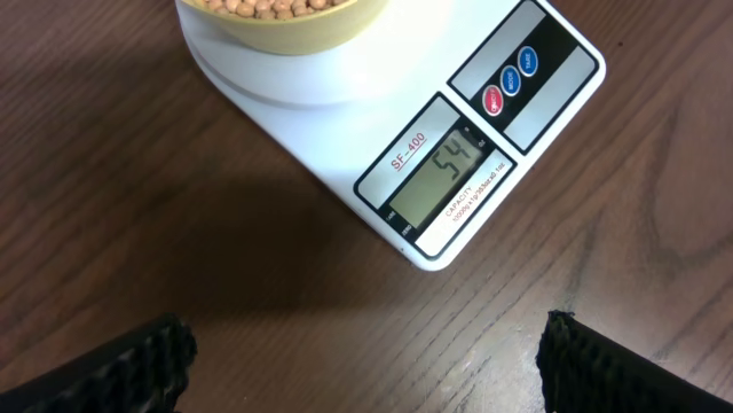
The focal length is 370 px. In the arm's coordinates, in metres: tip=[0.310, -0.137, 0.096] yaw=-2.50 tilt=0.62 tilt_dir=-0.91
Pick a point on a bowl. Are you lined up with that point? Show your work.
Bowl: pixel (312, 33)
Going straight down, the gripper lands at: (370, 303)
Offset right in the image ~ -0.023 m
Offset up in the image ~ 0.110 m
Image right, in the arm's axes = (cos(yaw), sin(yaw)) = (cos(-2.50), sin(-2.50)) = (-0.801, -0.598)
Image up, in the arm's axes = (-sin(yaw), cos(yaw)) = (0.598, -0.801)
Move = offset right * image right + offset up * image up = -0.023 * (-0.801, -0.598) + 0.110 * (0.598, -0.801) = (0.084, -0.074) m
New position = tip + move = (0.310, -0.137) + (0.084, -0.074) = (0.394, -0.211) m
Distance to move = sqrt(0.084**2 + (-0.074)**2) = 0.112 m
Lined up (within 0.02 m)? 0.112 >= 0.02, so no
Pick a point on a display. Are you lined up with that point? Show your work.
Display: pixel (454, 158)
Going straight down, the gripper lands at: (370, 303)
Offset right in the image ~ 0.042 m
Offset up in the image ~ 0.072 m
Image right, in the arm's axes = (cos(yaw), sin(yaw)) = (cos(-2.50), sin(-2.50)) = (-0.801, -0.598)
Image up, in the arm's axes = (-sin(yaw), cos(yaw)) = (0.598, -0.801)
Move = offset right * image right + offset up * image up = 0.042 * (-0.801, -0.598) + 0.072 * (0.598, -0.801) = (0.009, -0.083) m
New position = tip + move = (0.310, -0.137) + (0.009, -0.083) = (0.319, -0.220) m
Distance to move = sqrt(0.009**2 + (-0.083)**2) = 0.083 m
Lined up (within 0.02 m)? 0.083 >= 0.02, so no
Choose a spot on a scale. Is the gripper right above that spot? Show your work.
Scale: pixel (418, 114)
Going straight down, the gripper lands at: (370, 303)
Offset right in the image ~ 0.023 m
Offset up in the image ~ 0.095 m
Image right, in the arm's axes = (cos(yaw), sin(yaw)) = (cos(-2.50), sin(-2.50)) = (-0.801, -0.598)
Image up, in the arm's axes = (-sin(yaw), cos(yaw)) = (0.598, -0.801)
Move = offset right * image right + offset up * image up = 0.023 * (-0.801, -0.598) + 0.095 * (0.598, -0.801) = (0.038, -0.090) m
New position = tip + move = (0.310, -0.137) + (0.038, -0.090) = (0.348, -0.227) m
Distance to move = sqrt(0.038**2 + (-0.090)**2) = 0.098 m
Lined up (within 0.02 m)? 0.098 >= 0.02, so no
